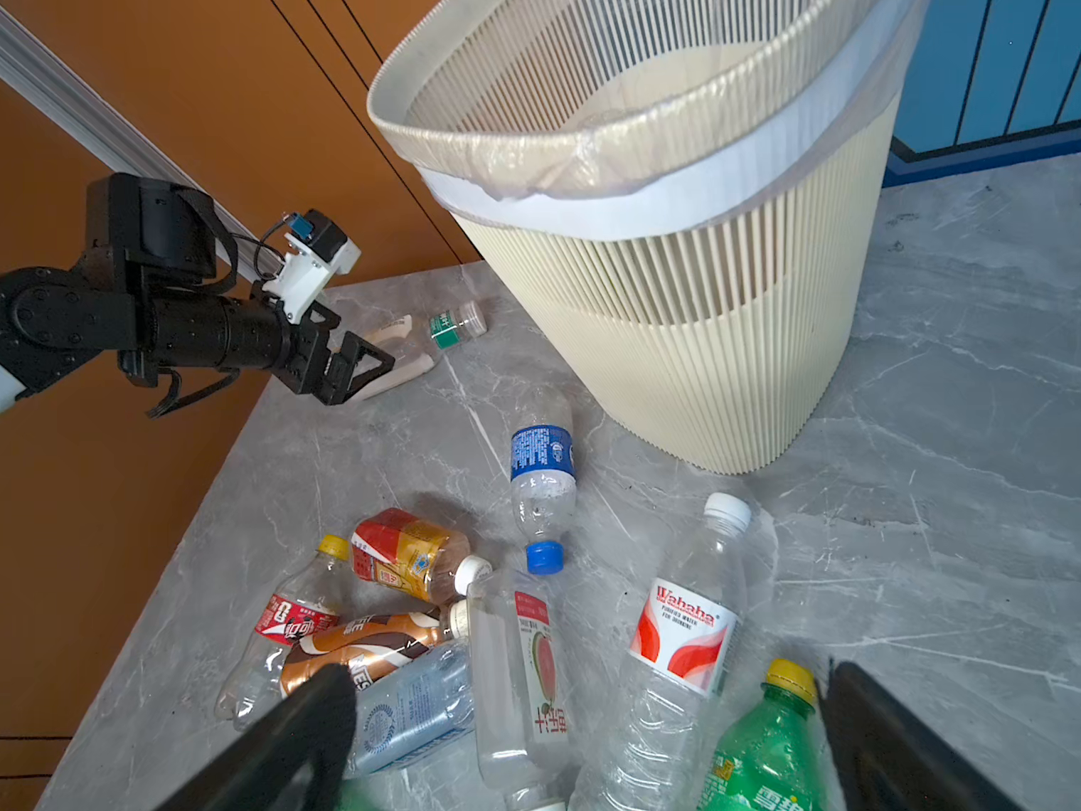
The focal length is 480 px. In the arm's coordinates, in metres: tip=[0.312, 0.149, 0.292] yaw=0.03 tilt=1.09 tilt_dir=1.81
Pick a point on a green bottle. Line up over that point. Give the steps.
Green bottle: pixel (762, 769)
Going straight down, the gripper lands at: (738, 727)
Error right in the image ≈ 0.010 m
Error up in the image ≈ -0.018 m
Image right, in the arm's axes = (cos(yaw), sin(yaw)) = (cos(0.03), sin(0.03)) = (1.000, 0.030)
Image up, in the arm's axes = (-sin(yaw), cos(yaw)) = (-0.030, 1.000)
Move = error right * image right + error up * image up = 0.010 * (1.000, 0.030) + (-0.018) * (-0.030, 1.000) = (0.011, -0.018) m
New position = tip + move = (0.312, 0.149) + (0.011, -0.018) = (0.323, 0.131) m
Length of the move = sqrt(0.011^2 + (-0.018)^2) = 0.021 m
Lined up before moving (within 0.02 m)? 0.021 >= 0.02, so no
